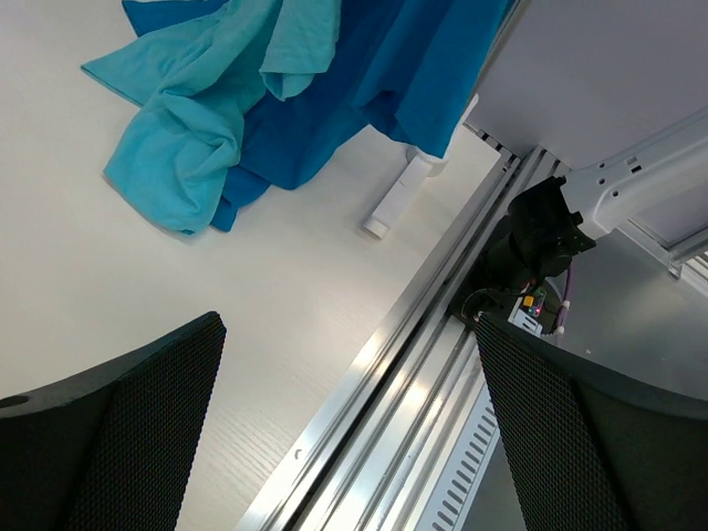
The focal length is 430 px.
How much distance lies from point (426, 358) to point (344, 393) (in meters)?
0.103

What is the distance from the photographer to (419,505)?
398 millimetres

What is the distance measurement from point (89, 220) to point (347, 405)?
0.317m

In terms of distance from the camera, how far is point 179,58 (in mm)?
535

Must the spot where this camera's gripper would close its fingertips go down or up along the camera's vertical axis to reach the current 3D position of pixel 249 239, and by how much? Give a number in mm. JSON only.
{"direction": "up", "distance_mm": 52}

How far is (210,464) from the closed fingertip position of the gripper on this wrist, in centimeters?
28.5

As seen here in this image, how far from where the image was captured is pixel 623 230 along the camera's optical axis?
0.710 metres

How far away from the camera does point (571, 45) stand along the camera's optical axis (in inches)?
24.35

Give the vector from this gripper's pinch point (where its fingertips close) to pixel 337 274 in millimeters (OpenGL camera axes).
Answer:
(-18, 13, -341)

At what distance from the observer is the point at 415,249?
0.546 metres

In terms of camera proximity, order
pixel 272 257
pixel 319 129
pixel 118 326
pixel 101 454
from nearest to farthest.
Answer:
pixel 101 454 < pixel 118 326 < pixel 272 257 < pixel 319 129

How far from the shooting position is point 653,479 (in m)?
0.063

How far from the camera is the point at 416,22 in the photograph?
33.5cm

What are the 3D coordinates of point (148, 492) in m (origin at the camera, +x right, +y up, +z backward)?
(-0.046, -0.050, -0.096)

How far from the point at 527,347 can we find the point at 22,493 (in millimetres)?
104

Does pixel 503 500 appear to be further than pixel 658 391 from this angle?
Yes

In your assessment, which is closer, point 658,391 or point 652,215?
point 658,391

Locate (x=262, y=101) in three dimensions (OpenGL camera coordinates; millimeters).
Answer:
(-117, 212, -541)

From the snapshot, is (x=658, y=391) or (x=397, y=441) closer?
(x=658, y=391)

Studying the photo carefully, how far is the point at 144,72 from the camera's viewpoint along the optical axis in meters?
0.530

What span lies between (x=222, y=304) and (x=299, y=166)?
0.643ft

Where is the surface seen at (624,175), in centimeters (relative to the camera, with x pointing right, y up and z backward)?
(25.1, 8.8, -39.9)

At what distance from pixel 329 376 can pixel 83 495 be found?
14.38 inches

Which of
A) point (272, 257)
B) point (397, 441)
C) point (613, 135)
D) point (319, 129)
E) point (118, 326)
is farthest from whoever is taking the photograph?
point (613, 135)

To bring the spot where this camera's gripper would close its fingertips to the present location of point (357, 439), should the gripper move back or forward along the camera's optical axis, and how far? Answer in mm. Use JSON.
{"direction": "forward", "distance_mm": 260}

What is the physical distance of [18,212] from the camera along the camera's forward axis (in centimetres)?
40.8

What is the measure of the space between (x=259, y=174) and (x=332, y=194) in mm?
94
